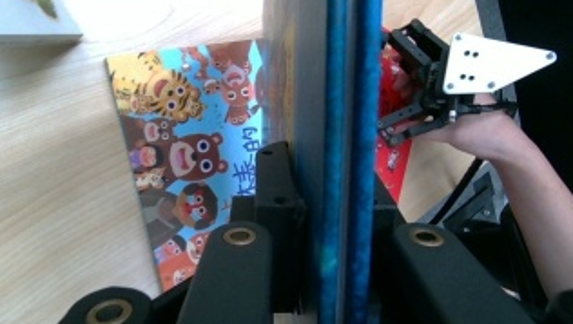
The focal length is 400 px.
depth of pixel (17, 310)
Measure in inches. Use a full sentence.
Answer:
The range from the camera to pixel (17, 310) is 11.9 in.
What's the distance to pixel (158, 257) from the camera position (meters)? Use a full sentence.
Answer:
The camera is separated from pixel (158, 257) by 0.346 m.
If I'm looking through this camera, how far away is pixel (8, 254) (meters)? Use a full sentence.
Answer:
The range from the camera to pixel (8, 254) is 0.298 m.
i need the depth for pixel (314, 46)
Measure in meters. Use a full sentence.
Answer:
Seen from the camera, pixel (314, 46) lies at a depth of 0.078 m.
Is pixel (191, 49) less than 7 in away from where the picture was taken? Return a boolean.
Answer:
False
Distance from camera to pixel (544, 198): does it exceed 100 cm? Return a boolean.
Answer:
False
